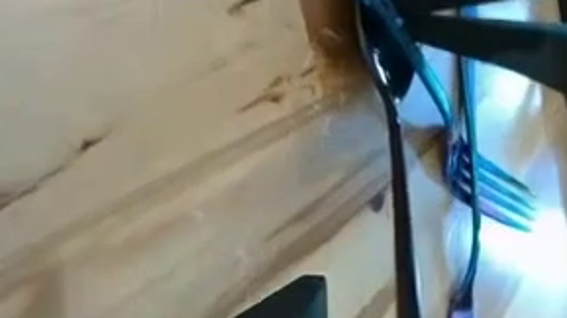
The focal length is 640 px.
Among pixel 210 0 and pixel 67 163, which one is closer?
pixel 67 163

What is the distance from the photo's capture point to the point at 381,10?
18.5 cm

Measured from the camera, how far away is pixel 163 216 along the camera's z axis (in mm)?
121

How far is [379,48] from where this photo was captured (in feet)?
0.613

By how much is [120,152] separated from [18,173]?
19mm

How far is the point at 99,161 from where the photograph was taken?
111mm

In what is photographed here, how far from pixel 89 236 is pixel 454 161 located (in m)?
0.164

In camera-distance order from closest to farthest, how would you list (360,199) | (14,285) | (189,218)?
(14,285) < (189,218) < (360,199)

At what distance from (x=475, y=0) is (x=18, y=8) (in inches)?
5.26

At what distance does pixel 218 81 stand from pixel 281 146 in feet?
0.078

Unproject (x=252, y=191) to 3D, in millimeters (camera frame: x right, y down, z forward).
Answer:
(-6, 7, 141)

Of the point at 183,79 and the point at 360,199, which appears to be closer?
the point at 183,79

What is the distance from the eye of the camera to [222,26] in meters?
0.139

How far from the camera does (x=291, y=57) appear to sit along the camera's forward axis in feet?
0.516

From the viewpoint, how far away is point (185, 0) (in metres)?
0.130

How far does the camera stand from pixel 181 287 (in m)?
0.123

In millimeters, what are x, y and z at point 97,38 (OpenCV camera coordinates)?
(-30, -20, 113)

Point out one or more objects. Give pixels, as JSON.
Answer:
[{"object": "handle", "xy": [403, 264]}]
